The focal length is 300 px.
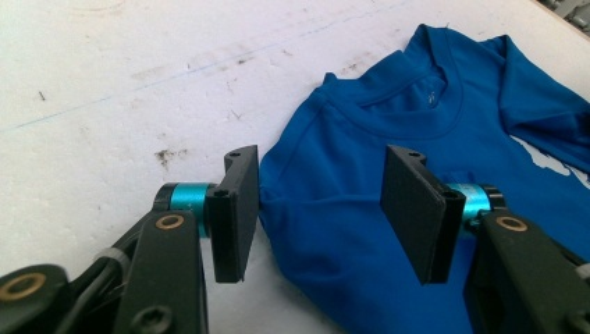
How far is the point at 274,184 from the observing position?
0.133 m

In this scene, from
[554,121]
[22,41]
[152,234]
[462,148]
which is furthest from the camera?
[554,121]

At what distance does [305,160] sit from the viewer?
0.469ft

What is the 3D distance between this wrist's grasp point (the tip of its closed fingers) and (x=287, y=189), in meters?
0.026

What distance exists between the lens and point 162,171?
127 millimetres

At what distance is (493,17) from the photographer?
1.067 feet

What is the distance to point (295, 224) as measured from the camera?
11.7 cm

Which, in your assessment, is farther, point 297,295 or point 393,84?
point 393,84

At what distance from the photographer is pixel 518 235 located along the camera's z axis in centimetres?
6.6

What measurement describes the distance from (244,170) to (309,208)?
0.044 metres

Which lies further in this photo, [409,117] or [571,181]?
[571,181]

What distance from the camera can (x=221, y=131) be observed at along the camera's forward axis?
14.6 cm

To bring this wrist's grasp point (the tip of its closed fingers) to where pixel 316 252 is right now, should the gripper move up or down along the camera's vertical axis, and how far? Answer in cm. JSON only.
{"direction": "down", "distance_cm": 3.0}

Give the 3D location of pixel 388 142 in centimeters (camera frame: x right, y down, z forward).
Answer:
(5.3, -1.4, 17.0)

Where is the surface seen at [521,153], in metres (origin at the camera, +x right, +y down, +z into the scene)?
(0.152, -0.009, 0.202)

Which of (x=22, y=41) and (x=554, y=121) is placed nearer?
(x=22, y=41)

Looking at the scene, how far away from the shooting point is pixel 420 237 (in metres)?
0.083

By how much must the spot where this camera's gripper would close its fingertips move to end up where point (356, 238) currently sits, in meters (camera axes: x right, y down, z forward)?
(0.015, 0.027, 0.011)

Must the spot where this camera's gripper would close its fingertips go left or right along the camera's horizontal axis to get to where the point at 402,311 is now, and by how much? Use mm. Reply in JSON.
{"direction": "right", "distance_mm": 30}

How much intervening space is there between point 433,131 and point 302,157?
0.301ft

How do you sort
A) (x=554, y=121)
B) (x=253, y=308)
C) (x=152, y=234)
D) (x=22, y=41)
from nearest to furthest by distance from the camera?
(x=152, y=234), (x=253, y=308), (x=22, y=41), (x=554, y=121)

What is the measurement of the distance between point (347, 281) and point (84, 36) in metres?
0.173

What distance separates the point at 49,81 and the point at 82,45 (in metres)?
0.028

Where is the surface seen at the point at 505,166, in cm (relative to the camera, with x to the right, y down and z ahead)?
(13.4, -0.1, 19.0)

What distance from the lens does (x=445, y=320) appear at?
0.384 ft

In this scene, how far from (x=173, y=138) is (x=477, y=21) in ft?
1.072

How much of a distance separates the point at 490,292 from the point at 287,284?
0.070 meters
